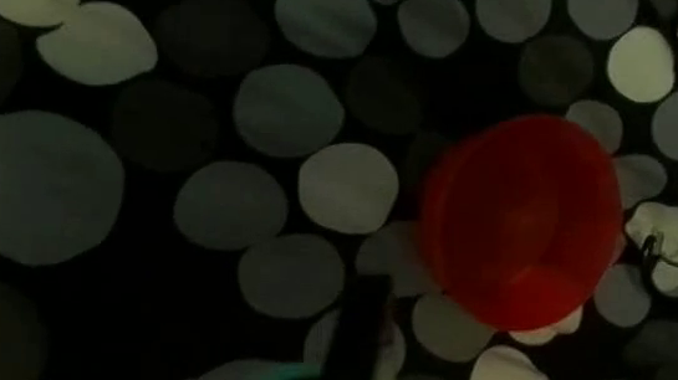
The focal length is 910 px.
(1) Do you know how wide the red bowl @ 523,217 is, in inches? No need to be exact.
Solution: 5 inches.
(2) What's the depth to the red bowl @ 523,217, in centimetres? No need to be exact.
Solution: 54 centimetres.
